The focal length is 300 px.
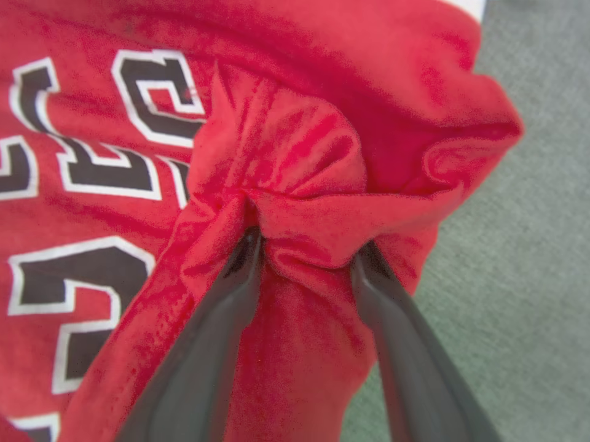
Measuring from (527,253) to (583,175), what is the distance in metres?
0.037

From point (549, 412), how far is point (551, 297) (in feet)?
0.165

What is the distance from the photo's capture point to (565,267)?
0.348 feet

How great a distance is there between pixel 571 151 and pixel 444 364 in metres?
0.099

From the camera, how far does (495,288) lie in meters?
0.103

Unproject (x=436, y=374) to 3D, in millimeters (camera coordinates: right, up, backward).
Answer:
(30, -32, -62)

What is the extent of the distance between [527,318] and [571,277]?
0.078 feet

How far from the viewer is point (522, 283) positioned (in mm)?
105

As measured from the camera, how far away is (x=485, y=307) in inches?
4.08

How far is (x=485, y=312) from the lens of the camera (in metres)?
0.104

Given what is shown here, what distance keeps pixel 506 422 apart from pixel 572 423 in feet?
0.116

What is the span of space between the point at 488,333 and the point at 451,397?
6.2cm

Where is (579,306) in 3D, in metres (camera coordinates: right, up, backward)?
(0.110, -0.033, -0.109)

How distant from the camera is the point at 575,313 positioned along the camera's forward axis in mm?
109

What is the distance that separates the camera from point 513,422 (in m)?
0.112

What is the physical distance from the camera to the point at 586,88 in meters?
0.105

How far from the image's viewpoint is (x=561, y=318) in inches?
4.27

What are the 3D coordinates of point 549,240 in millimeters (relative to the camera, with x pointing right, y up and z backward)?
(92, -7, -104)
